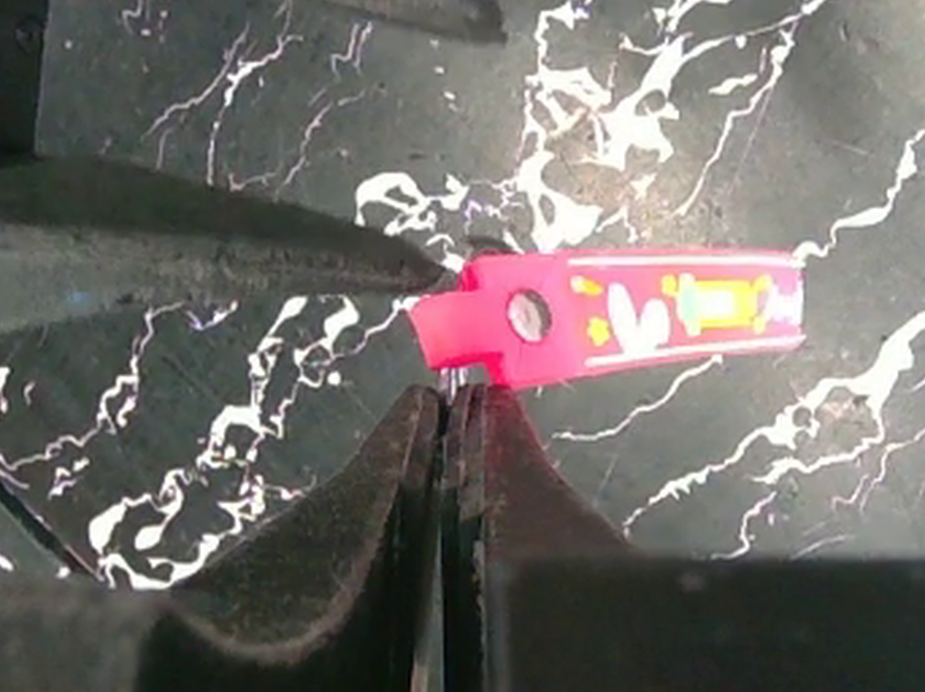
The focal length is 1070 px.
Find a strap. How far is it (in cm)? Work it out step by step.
Pixel: (628, 314)
Endpoints: (602, 253), (608, 375)
Size in the image = √((608 - 602)² + (375 - 253)²) = 122 px
Actual size ≈ 1.8 cm
Depth = focal length × actual size / size in the image = 1070 × 1.8 / 122 = 15.8 cm
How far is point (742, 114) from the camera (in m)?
0.284
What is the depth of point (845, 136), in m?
0.278
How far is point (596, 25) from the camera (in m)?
0.287
